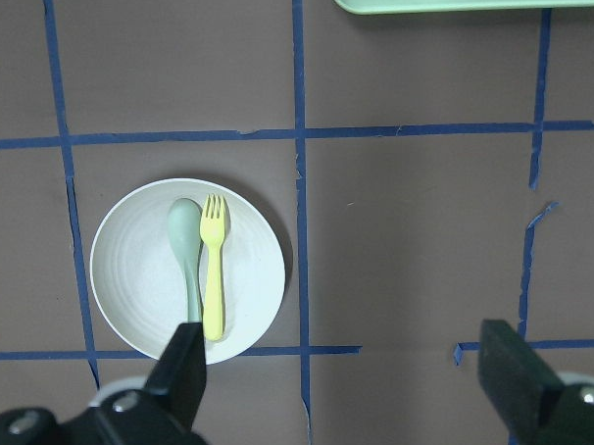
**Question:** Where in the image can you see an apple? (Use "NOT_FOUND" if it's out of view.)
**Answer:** NOT_FOUND

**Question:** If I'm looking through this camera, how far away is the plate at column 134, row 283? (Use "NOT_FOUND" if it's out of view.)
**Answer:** 49.5 cm.

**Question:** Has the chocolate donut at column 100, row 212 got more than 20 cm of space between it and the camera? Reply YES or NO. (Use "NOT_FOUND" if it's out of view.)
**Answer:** NOT_FOUND

